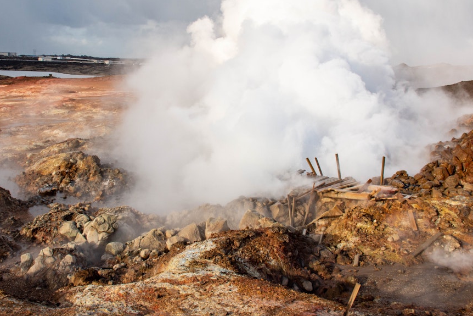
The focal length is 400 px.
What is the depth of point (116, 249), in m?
7.316
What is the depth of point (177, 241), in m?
7.137
